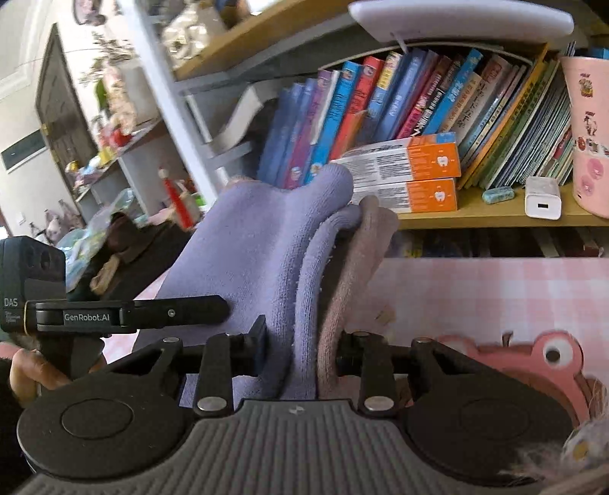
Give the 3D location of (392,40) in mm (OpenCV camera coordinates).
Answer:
(115, -249, 249)

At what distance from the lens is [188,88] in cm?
39.0

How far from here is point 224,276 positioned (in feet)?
0.598

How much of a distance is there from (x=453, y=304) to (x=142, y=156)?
2.822ft

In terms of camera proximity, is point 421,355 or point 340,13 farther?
point 340,13

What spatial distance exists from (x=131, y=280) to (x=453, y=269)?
1.933 ft

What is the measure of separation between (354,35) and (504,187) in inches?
11.91

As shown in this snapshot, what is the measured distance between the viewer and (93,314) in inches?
5.39

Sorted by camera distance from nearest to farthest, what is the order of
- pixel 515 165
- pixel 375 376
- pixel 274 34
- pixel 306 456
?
pixel 306 456, pixel 375 376, pixel 515 165, pixel 274 34

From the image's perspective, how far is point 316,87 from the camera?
353 mm

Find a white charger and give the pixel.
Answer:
[542, 198]

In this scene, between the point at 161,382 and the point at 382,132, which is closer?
the point at 161,382

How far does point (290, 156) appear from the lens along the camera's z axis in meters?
0.443

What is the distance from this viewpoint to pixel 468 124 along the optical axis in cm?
27.0

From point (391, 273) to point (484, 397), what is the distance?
0.888 feet

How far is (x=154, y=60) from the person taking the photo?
335mm

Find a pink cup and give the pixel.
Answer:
(588,133)

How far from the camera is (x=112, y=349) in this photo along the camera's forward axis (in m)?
0.386

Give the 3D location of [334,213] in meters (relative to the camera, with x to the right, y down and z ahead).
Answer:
(0.021, -0.021, 0.148)
